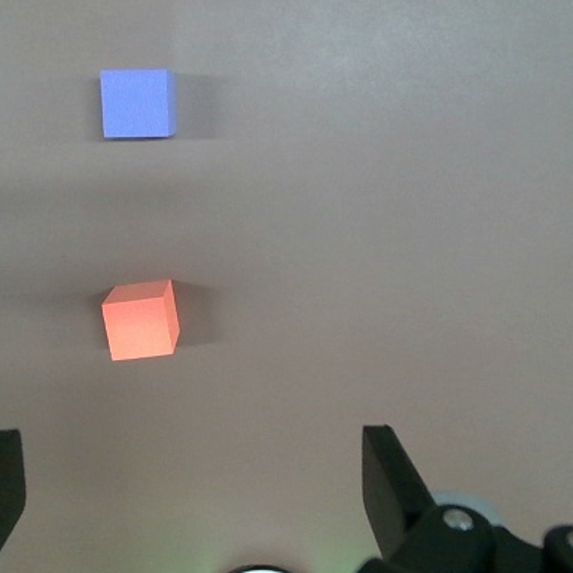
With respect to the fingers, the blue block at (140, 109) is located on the left.
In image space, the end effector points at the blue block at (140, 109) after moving up.
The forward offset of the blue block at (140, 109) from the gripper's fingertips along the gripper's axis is 374 millimetres.
